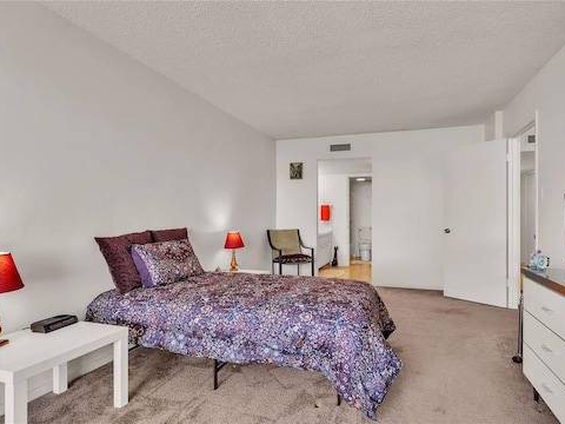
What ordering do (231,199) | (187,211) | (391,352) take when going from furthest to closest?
(231,199), (187,211), (391,352)

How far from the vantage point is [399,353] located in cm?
271

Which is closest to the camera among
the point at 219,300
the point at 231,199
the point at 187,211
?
the point at 219,300

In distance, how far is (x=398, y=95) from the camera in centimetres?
367

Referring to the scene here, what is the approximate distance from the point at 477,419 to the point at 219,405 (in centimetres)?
153

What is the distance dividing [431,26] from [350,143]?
325 centimetres

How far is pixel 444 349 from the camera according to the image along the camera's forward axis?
275 cm

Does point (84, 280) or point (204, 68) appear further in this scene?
point (204, 68)

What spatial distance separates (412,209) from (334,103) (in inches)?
87.4

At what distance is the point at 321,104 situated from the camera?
406cm

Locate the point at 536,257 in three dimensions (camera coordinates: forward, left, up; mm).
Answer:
(2028, -1689, -301)

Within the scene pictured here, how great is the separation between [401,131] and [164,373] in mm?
4585

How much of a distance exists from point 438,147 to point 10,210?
502 cm

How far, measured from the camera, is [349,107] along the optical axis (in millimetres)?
4150

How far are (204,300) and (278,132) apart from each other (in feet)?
12.2

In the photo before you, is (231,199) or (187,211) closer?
(187,211)

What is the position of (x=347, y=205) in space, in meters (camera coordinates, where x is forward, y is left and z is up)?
(7.42, -1.52, 0.15)

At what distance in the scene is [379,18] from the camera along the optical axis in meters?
2.24

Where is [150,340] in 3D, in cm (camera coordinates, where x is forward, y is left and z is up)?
(240, 90, -89)

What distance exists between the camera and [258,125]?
5.09 meters

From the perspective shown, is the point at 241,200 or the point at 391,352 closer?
the point at 391,352

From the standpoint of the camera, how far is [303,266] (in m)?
5.89

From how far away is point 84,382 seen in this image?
2487 millimetres
